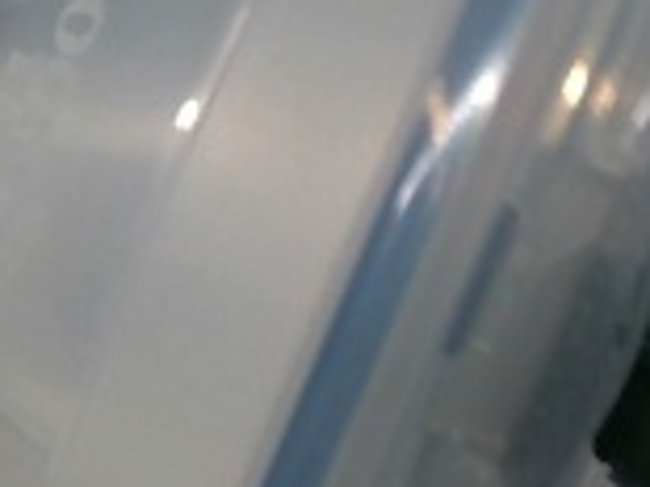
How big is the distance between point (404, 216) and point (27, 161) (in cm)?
4.6

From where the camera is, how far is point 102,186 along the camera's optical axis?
90 mm

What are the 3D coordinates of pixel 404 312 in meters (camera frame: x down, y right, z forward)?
(0.005, 0.006, 0.072)

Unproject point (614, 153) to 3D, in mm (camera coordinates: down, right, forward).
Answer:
(-7, 23, 79)

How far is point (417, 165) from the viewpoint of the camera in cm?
7.3

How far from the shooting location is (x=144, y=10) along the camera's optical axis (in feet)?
0.307

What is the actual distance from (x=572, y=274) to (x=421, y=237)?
1.6 cm

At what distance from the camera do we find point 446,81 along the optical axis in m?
0.073

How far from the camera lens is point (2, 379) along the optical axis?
0.091 m

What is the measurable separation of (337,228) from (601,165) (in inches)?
0.87

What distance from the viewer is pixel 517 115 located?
73 millimetres

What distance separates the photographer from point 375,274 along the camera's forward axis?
0.237 feet

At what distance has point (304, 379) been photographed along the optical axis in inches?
2.87

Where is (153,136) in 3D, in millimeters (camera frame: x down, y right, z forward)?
(-10, -17, 88)

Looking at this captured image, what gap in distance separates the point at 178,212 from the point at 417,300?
0.025 m

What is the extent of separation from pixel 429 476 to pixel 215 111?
3.7 cm

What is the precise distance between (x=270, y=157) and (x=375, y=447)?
0.085 feet

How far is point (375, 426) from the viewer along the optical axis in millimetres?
72
